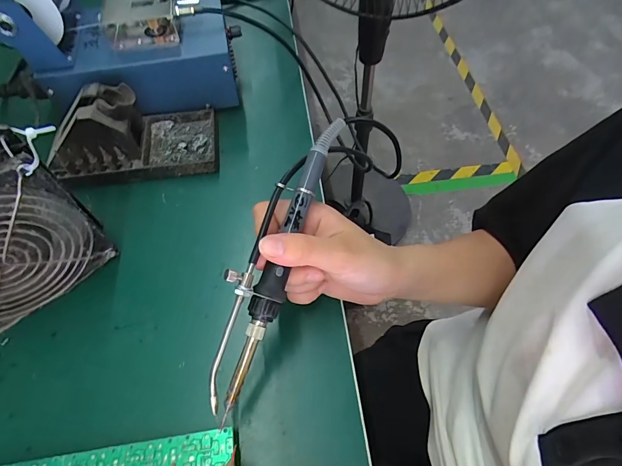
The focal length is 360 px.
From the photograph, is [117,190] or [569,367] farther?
[117,190]

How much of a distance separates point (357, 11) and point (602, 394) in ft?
1.865

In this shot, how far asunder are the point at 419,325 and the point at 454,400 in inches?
4.68

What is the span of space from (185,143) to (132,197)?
7.7cm

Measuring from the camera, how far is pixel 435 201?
1274mm

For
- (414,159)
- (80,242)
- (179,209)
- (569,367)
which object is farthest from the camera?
(414,159)

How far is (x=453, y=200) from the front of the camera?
50.32 inches

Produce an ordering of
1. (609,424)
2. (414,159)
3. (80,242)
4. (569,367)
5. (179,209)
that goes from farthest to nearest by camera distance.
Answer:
1. (414,159)
2. (179,209)
3. (80,242)
4. (569,367)
5. (609,424)

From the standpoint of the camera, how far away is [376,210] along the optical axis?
3.948ft

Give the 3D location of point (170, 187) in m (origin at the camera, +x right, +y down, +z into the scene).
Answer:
(-0.136, -0.044, 0.352)

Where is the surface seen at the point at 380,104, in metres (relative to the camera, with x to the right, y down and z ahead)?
(0.283, -0.522, 1.476)

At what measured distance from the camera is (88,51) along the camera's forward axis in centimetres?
35.4

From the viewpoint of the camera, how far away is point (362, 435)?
0.243 m

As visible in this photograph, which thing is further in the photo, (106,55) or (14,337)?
(106,55)

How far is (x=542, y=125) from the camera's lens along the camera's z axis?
4.770 feet

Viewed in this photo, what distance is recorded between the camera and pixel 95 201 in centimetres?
34.0

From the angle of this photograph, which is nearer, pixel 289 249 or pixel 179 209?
pixel 289 249

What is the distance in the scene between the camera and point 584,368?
217 millimetres

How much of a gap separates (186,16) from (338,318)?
0.324 m

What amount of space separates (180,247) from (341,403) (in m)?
0.186

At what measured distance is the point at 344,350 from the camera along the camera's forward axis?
27.3 cm

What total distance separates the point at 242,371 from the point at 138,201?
206mm

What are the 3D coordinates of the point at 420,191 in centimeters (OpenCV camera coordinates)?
(38.5, -14.7, 128.7)
